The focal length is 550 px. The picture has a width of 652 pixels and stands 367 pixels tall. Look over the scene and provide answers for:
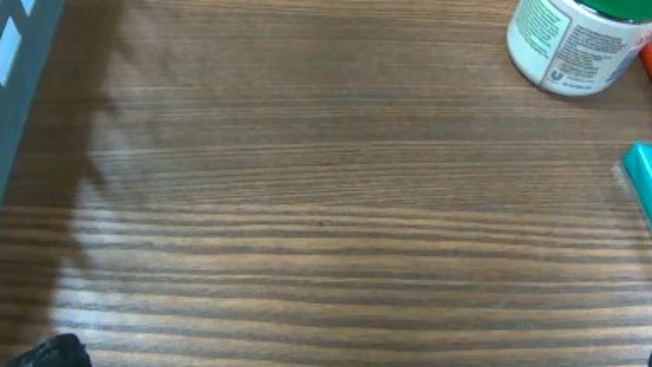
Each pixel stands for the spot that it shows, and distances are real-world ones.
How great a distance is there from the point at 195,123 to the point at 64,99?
2.44 inches

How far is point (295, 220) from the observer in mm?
244

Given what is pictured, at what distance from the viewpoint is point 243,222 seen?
0.794ft

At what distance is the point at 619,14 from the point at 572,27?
0.070 feet

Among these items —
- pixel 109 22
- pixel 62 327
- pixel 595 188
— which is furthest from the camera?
pixel 109 22

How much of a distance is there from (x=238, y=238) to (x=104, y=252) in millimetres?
54

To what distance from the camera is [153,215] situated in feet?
0.791

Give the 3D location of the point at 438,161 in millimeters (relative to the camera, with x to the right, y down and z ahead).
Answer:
(55, -11, 262)

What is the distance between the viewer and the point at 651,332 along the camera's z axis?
22.7 centimetres

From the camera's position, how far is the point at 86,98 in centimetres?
26.8

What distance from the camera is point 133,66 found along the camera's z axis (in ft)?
0.912

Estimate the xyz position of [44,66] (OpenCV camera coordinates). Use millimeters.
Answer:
(-136, -57, 274)

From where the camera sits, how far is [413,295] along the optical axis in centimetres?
23.0

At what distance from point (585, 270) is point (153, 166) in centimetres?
20.2

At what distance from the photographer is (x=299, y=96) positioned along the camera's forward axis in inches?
10.84

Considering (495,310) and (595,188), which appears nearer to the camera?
(495,310)

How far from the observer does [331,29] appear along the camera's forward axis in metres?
0.299

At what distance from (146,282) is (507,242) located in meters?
0.156

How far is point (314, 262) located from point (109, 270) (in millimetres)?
82

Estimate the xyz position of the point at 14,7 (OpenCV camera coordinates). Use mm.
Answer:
(-129, -74, 236)

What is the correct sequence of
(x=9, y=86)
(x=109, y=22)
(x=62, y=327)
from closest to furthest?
(x=62, y=327)
(x=9, y=86)
(x=109, y=22)

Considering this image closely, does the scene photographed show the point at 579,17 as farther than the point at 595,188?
No

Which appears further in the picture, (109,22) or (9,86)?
(109,22)
